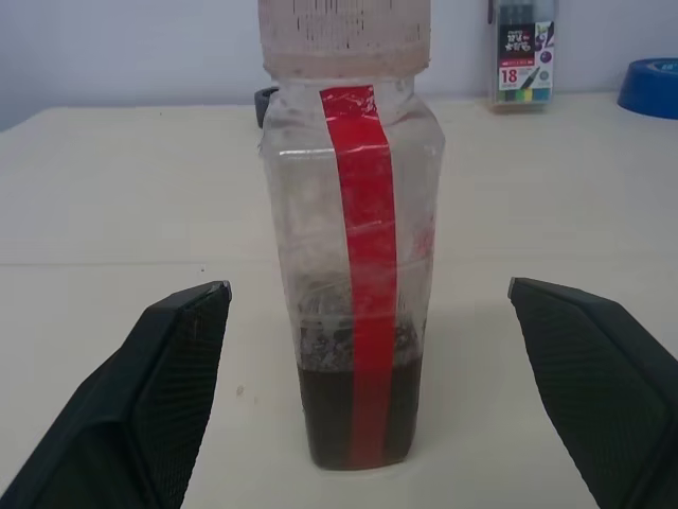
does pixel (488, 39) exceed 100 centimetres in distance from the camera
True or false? false
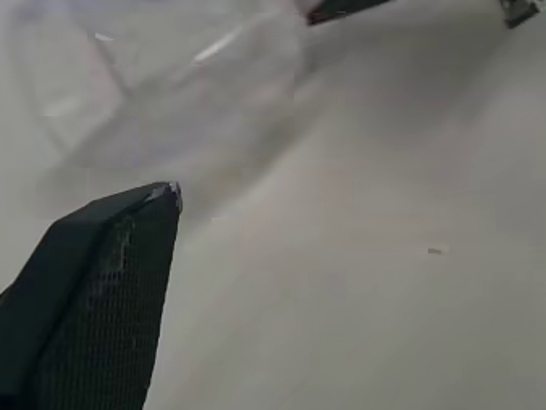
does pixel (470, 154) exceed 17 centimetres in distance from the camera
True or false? true
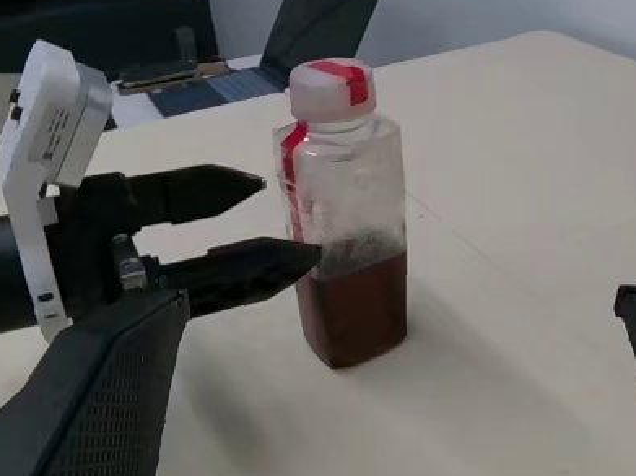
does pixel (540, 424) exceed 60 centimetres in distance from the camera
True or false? false
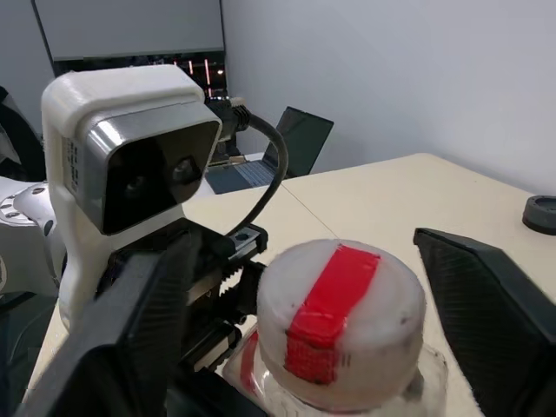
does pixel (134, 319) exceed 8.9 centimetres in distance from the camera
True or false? false
